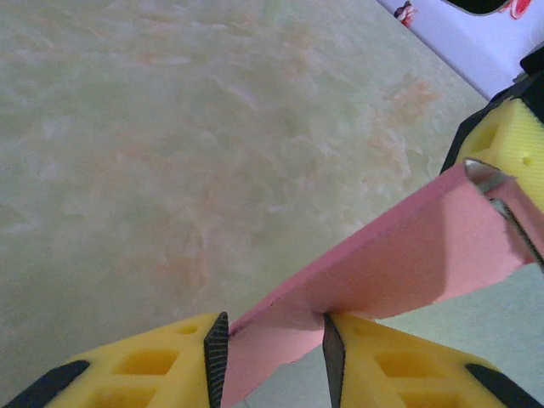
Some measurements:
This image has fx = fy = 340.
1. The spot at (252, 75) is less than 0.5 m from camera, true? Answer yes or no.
yes
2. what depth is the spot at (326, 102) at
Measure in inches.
Along the camera's viewing axis, the spot at (326, 102) is 11.6 in out.
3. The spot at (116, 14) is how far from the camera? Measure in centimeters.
Seen from the camera, the spot at (116, 14) lies at a depth of 23.4 cm.
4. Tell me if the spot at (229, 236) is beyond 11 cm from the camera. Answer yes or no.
yes
